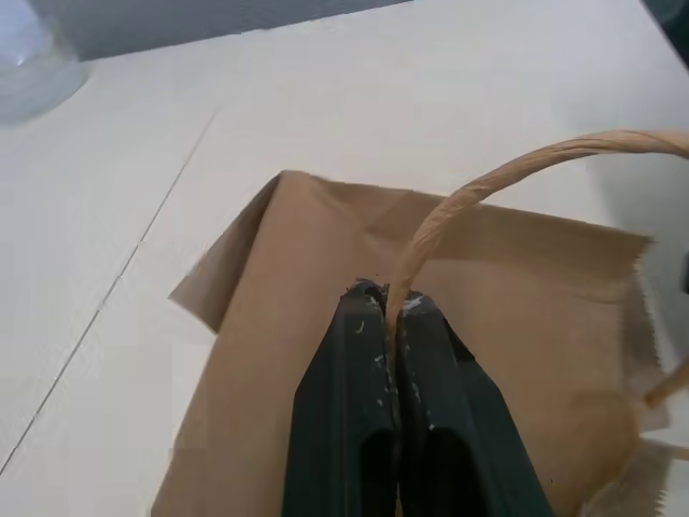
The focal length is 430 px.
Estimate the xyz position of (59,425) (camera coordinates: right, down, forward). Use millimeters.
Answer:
(-155, 90, 229)

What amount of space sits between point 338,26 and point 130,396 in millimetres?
444

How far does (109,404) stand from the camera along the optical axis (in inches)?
9.04

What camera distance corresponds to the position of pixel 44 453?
0.219m

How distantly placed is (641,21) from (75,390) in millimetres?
496

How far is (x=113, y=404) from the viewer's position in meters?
0.229

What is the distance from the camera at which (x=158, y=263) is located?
299mm

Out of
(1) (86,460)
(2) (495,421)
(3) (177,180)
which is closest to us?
(2) (495,421)

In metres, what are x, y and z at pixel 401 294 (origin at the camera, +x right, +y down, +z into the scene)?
(0.010, 0.006, 0.079)

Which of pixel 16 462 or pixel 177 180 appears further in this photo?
pixel 177 180

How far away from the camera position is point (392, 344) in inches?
2.84

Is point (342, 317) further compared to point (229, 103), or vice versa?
point (229, 103)

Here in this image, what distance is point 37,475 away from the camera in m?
0.213

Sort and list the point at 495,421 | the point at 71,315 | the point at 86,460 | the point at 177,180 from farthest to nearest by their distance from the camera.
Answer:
the point at 177,180
the point at 71,315
the point at 86,460
the point at 495,421

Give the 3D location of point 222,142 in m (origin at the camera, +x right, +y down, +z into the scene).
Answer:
(-0.112, -0.108, 0.387)

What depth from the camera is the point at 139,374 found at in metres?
0.238

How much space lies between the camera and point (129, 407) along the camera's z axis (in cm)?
22.5

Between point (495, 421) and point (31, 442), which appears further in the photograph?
point (31, 442)

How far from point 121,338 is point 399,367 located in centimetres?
24.3

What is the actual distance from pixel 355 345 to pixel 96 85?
653 mm

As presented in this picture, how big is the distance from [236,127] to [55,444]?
11.34 inches

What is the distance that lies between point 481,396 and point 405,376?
0.011m

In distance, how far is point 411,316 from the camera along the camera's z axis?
0.074m
